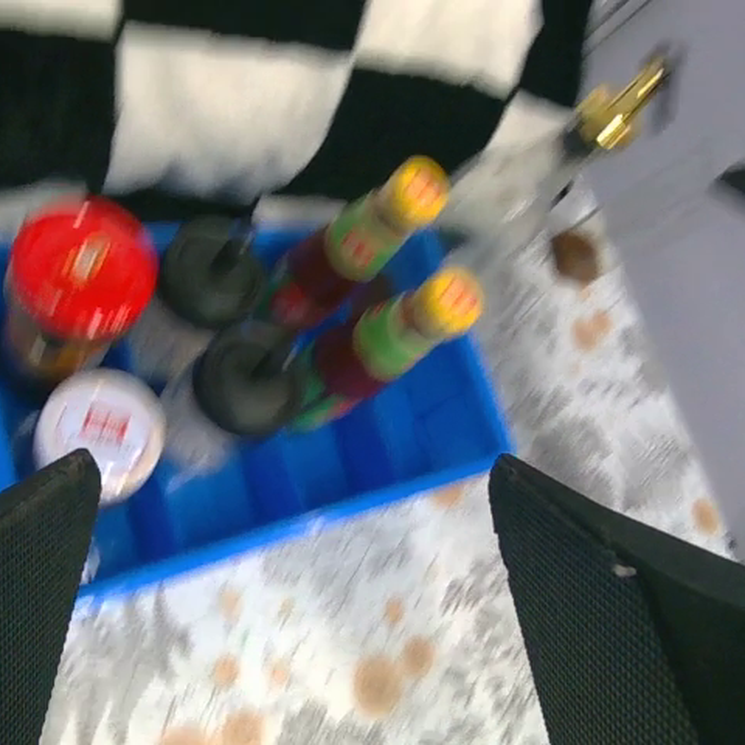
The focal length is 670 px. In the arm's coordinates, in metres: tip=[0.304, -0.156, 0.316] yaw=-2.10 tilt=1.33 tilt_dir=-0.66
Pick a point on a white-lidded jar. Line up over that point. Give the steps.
White-lidded jar: pixel (103, 418)
Spot straight below the gripper: (52, 595)
Offset right in the image ≈ -0.005 m, ignoring height (the point only appears right of the landing spot because of the viewpoint)
Offset up in the image ≈ 0.074 m
Image right, in the arm's axes = (cos(yaw), sin(yaw)) = (cos(-2.10), sin(-2.10)) = (-0.505, -0.863)
Image up, in the arm's axes = (-sin(yaw), cos(yaw)) = (0.863, -0.505)
Move = offset right × image right + offset up × image up = -0.005 × (-0.505, -0.863) + 0.074 × (0.863, -0.505) = (0.066, -0.033) m
Target = tip + move = (0.304, -0.156) + (0.066, -0.033) = (0.370, -0.189) m
Distance to move = √(0.066² + (-0.033)²) = 0.074 m
Lined up to begin with (within 0.02 m)? 0.074 ≥ 0.02, so no
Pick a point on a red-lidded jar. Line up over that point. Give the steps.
Red-lidded jar: pixel (81, 275)
Spot straight below the gripper: (52, 595)
Offset right in the image ≈ -0.032 m, ignoring height (the point only appears right of the landing spot because of the viewpoint)
Offset up in the image ≈ 0.125 m
Image right, in the arm's axes = (cos(yaw), sin(yaw)) = (cos(-2.10), sin(-2.10)) = (-0.505, -0.863)
Image up, in the arm's axes = (-sin(yaw), cos(yaw)) = (0.863, -0.505)
Move = offset right × image right + offset up × image up = -0.032 × (-0.505, -0.863) + 0.125 × (0.863, -0.505) = (0.124, -0.036) m
Target = tip + move = (0.304, -0.156) + (0.124, -0.036) = (0.428, -0.192) m
Distance to move = √(0.124² + (-0.036)²) = 0.129 m
Lined up to begin with (within 0.02 m)? 0.129 ≥ 0.02, so no
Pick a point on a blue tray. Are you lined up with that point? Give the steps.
Blue tray: pixel (424, 435)
Spot straight below the gripper: (52, 595)
Offset right in the image ≈ 0.271 m
Offset up in the image ≈ 0.142 m
Image right, in the arm's axes = (cos(yaw), sin(yaw)) = (cos(-2.10), sin(-2.10)) = (-0.505, -0.863)
Image up, in the arm's axes = (-sin(yaw), cos(yaw)) = (0.863, -0.505)
Move = offset right × image right + offset up × image up = 0.271 × (-0.505, -0.863) + 0.142 × (0.863, -0.505) = (-0.014, -0.306) m
Target = tip + move = (0.304, -0.156) + (-0.014, -0.306) = (0.290, -0.462) m
Distance to move = √((-0.014)² + (-0.306)²) = 0.306 m
Lined up (within 0.02 m)? 0.306 ≥ 0.02, so no
